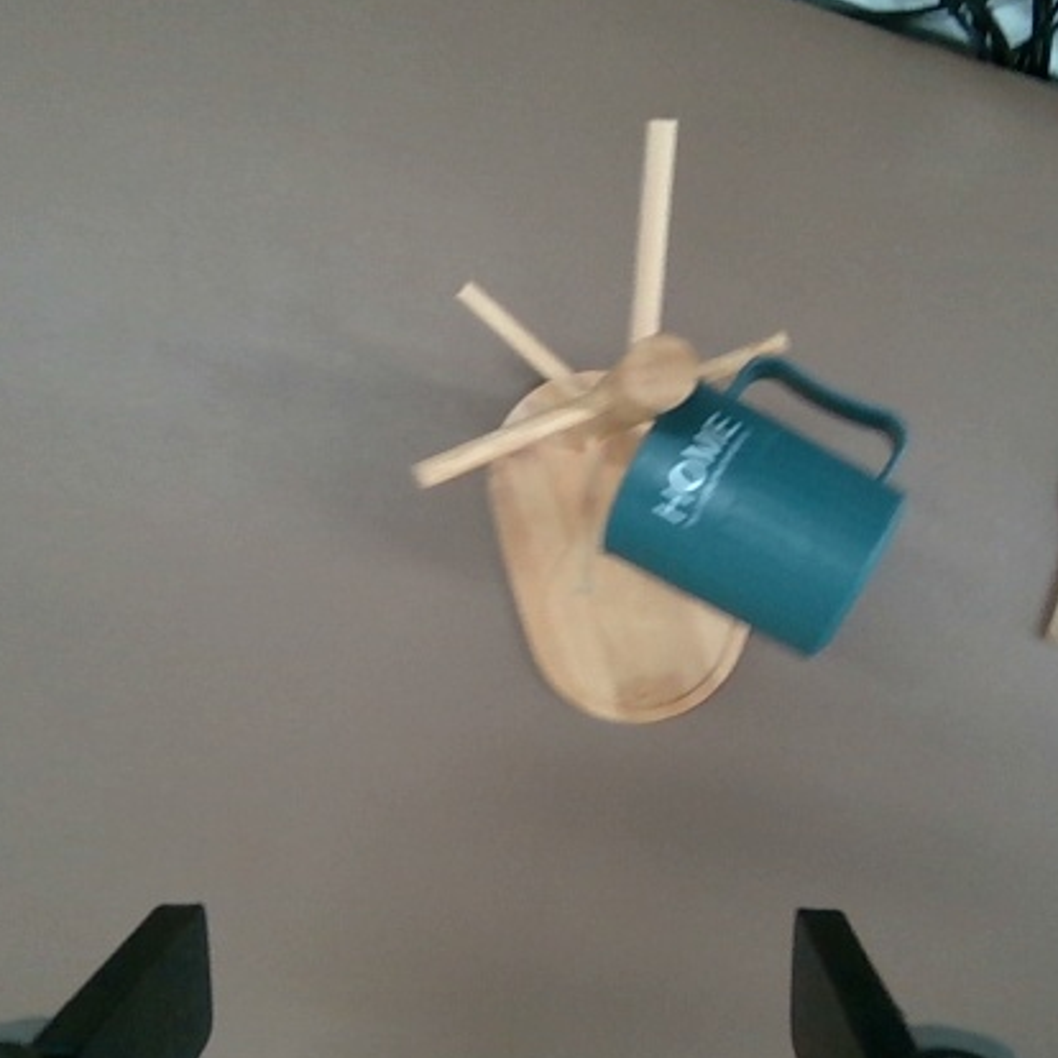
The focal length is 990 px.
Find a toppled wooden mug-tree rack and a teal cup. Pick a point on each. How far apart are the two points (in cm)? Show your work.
Toppled wooden mug-tree rack: at (624, 645), depth ≈ 61.4 cm
Teal cup: at (734, 507), depth ≈ 36.7 cm
Difference across the image ≈ 6.9 cm
Depth difference = 61.4 - 36.7 = 24.7 cm
Total distance = √(difference across the image² + depth difference²) = √(6.9² + 24.7²) = 25.6 cm
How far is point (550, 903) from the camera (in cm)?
63.7
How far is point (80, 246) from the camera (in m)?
0.58
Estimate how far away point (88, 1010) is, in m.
0.12
